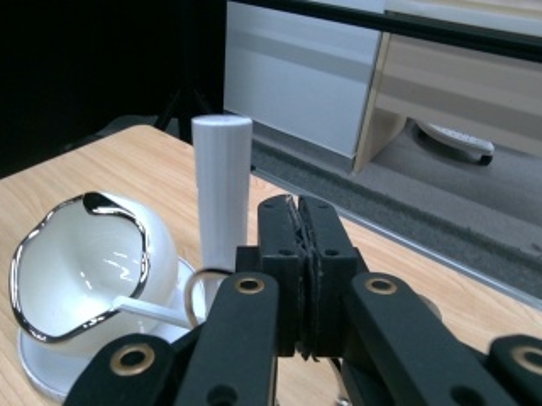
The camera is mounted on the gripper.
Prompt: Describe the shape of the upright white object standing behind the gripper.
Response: It is a tall, narrow cylinder.

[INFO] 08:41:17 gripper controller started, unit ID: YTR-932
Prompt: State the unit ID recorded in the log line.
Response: The unit ID is YTR-932.

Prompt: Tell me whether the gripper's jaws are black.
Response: Yes, they are black.

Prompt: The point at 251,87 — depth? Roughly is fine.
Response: roughly 70 in

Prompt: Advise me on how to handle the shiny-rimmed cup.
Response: Grip it gently; it may be breakable.

